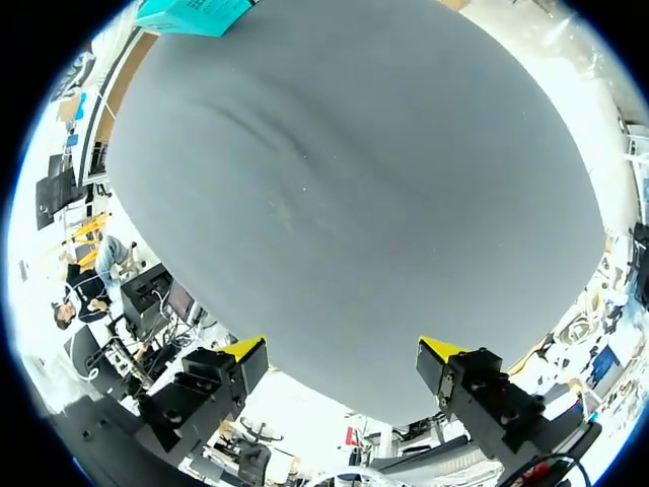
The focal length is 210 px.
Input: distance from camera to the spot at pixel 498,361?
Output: 6.0 cm
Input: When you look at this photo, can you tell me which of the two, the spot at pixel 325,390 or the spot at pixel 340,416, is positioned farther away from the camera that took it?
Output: the spot at pixel 340,416
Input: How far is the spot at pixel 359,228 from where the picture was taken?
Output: 25.7 cm
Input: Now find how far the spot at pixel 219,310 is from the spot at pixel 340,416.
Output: 200.3 cm
